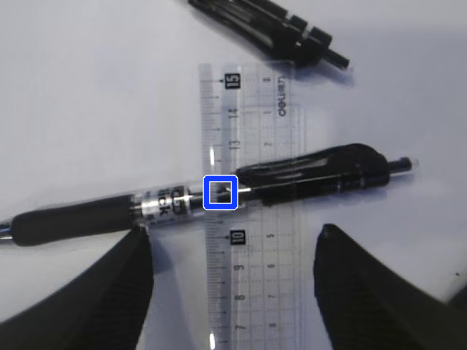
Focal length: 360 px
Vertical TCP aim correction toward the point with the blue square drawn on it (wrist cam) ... Up.
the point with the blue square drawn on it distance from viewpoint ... 122 mm.
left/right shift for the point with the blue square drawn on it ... 4 mm to the left.
